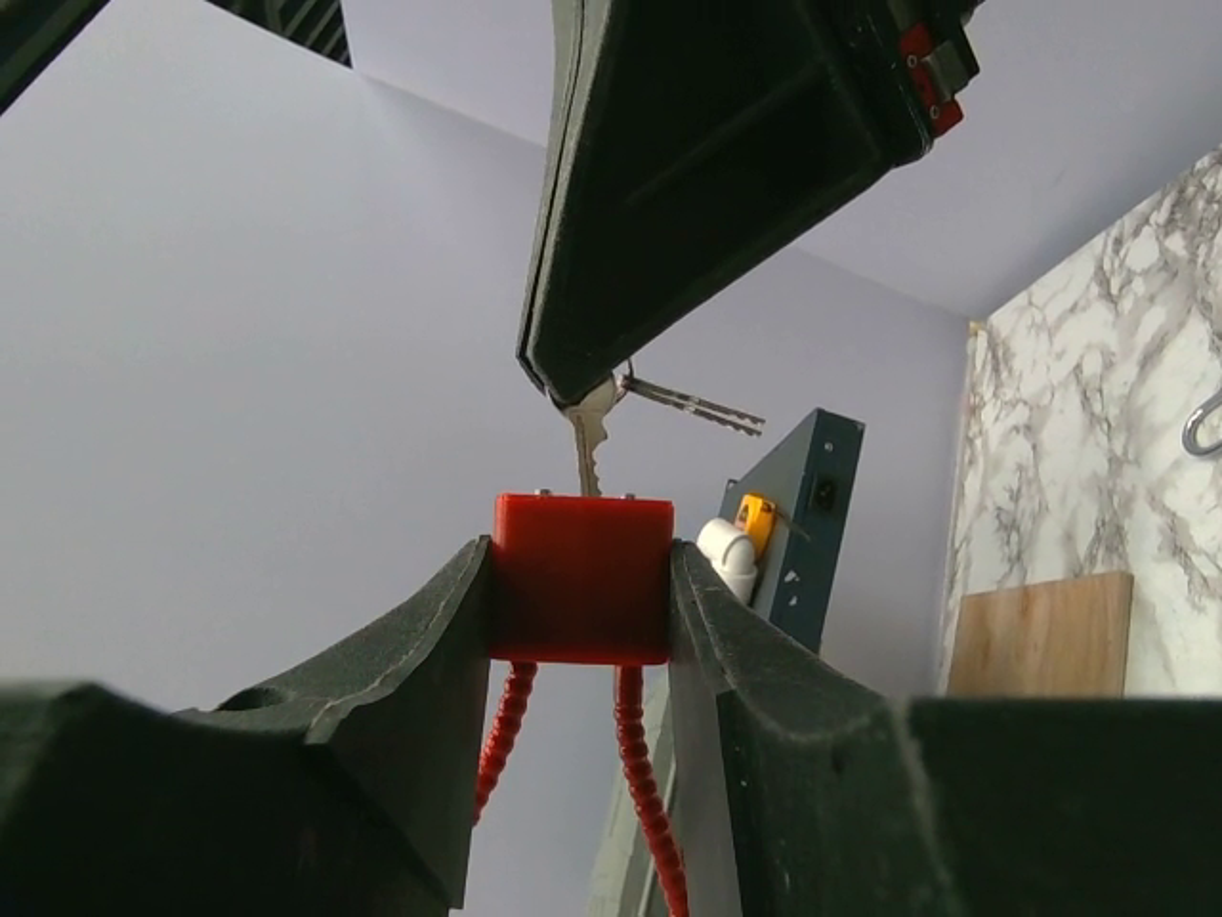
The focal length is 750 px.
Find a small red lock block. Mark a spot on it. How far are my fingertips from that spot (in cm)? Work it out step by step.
Where the fingertips would meet: at (584, 562), depth ~ 14.9 cm
Small red lock block: at (579, 562), depth ~ 13.6 cm
Ahead = object depth - fingertip depth = 13.6 - 14.9 = -1.3 cm
Right of the fingertips ~ 0.0 cm
Down from the fingertips ~ -0.2 cm
Total distance = sqrt(ahead**2 + right**2 + down**2) = sqrt((-1.3)**2 + 0.0**2 + (-0.2)**2) = 1.3 cm
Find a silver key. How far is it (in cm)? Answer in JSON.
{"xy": [587, 415], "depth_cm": 15.3}
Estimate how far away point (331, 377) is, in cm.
82.1
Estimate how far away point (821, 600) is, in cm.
55.7
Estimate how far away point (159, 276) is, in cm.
80.8
